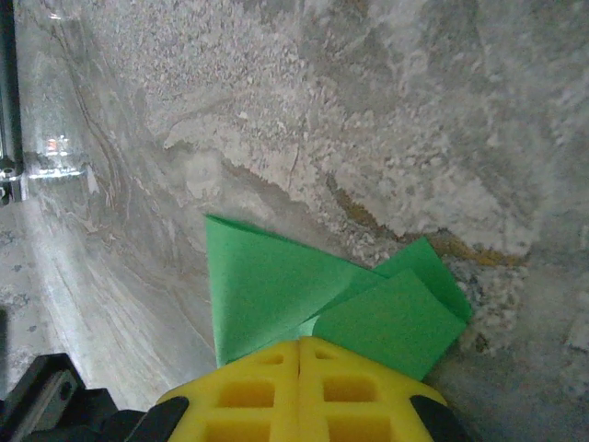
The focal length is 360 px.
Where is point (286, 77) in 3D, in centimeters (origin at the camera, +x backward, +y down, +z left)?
(-8.1, -3.3, 0.2)

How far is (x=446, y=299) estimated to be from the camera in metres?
0.063

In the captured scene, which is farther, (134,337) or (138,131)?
(134,337)

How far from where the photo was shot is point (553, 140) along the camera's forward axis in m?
0.048

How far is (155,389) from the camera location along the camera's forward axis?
20.7 centimetres

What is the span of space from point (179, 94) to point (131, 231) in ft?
0.297

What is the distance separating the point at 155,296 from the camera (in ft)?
0.568

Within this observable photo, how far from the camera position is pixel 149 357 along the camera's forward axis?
202 mm

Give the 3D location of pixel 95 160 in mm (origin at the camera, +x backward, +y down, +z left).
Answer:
(-202, -34, 113)

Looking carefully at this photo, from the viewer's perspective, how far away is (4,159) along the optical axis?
38.5 centimetres

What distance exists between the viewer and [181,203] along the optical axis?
132 millimetres

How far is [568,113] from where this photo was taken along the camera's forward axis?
0.151 feet

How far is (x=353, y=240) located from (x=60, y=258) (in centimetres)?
36.9

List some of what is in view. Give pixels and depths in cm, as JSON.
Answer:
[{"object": "paper", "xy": [275, 286], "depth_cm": 9.7}]

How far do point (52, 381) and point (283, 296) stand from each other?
3.71 inches

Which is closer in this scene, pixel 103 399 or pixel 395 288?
pixel 395 288

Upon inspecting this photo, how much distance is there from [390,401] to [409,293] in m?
0.019

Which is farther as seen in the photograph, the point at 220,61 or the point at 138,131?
the point at 138,131
